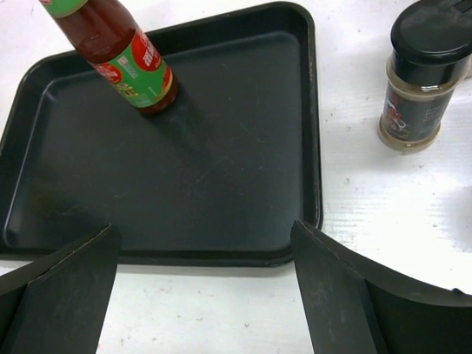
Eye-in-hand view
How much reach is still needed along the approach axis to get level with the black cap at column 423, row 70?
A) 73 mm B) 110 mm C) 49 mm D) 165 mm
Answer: A
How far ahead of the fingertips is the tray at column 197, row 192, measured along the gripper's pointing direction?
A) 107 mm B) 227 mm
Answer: A
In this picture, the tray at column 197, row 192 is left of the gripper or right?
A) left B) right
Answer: A
